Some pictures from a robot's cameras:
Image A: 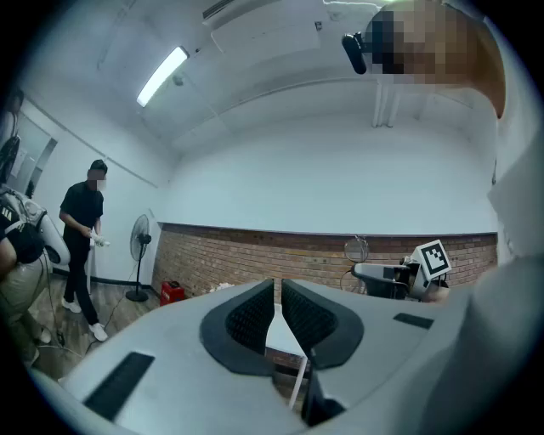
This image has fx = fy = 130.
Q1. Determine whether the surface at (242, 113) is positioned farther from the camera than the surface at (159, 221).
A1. nope

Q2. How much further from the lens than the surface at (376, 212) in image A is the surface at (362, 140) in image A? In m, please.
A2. 0.24 metres

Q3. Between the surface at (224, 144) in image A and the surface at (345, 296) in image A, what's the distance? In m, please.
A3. 2.44 metres

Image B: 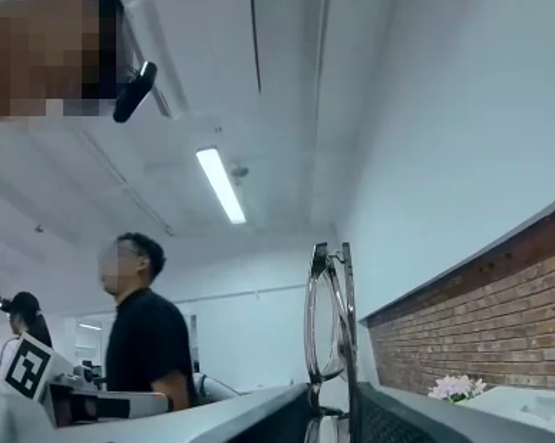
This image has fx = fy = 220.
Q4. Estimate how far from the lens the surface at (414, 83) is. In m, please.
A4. 1.09 metres

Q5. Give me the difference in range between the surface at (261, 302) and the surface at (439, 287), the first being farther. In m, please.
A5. 1.95 metres

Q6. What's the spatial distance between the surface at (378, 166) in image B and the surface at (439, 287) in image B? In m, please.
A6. 1.11 metres

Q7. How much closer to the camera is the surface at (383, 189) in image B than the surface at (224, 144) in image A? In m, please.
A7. 0.31 metres

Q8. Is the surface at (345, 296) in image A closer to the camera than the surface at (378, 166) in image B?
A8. yep

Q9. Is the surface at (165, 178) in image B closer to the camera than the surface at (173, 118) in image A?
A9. nope

